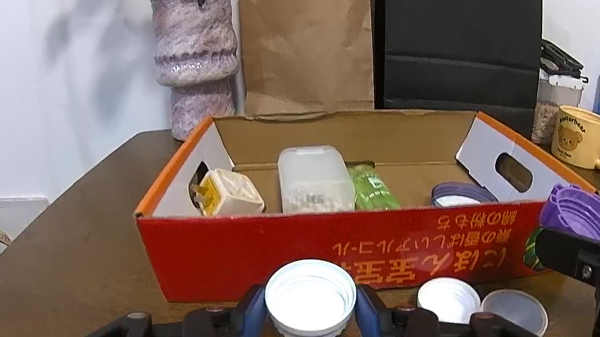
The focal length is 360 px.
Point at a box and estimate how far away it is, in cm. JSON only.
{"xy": [200, 258], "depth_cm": 21.4}
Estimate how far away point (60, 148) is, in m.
0.674
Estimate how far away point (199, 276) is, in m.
0.222
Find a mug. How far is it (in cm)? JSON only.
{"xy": [580, 136], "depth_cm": 42.5}
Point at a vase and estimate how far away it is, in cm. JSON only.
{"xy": [195, 50], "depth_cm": 45.9}
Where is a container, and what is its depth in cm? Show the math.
Position in the image: (315, 182)
Opposite edges: (279, 182), (350, 177)
Span in the image = √((350 - 279)² + (182 - 177)²) = 71 px
Physical span ≈ 6.6 cm
Distance from the camera = focal length · physical span / span in the image = 360 · 6.6 / 71 = 33.5 cm
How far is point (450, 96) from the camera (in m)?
0.489
